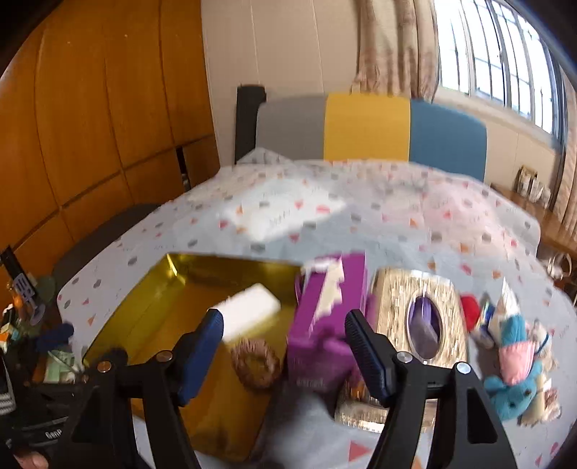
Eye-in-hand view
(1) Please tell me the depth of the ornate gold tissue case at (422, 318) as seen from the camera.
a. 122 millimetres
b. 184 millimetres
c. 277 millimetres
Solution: b
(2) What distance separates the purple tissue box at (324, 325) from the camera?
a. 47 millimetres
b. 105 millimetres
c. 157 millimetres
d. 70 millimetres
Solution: c
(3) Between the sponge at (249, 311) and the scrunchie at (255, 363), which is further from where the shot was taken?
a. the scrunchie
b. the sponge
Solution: b
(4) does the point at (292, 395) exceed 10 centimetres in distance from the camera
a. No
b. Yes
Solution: b
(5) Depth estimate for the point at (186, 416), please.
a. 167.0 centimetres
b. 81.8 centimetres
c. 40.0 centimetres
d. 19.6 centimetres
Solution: d
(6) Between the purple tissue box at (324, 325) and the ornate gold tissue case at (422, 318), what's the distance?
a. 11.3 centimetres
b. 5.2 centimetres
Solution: a
